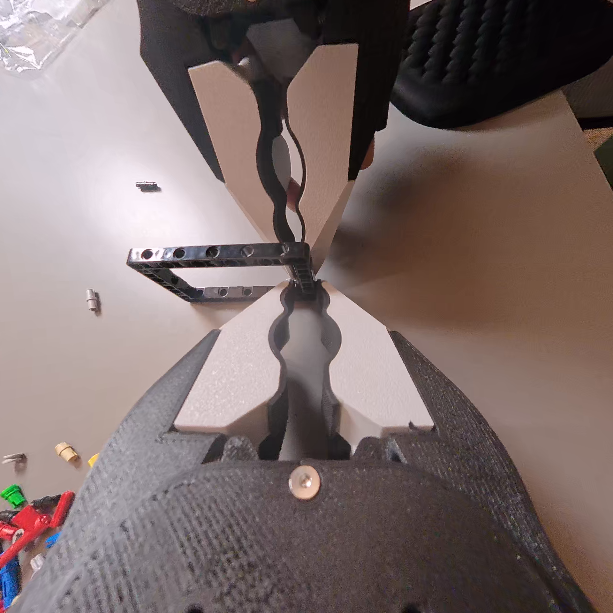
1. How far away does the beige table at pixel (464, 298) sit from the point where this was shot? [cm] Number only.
15.4
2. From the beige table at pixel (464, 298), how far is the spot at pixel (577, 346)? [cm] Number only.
5.9
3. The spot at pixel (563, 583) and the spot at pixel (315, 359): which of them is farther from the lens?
spot at pixel (315, 359)
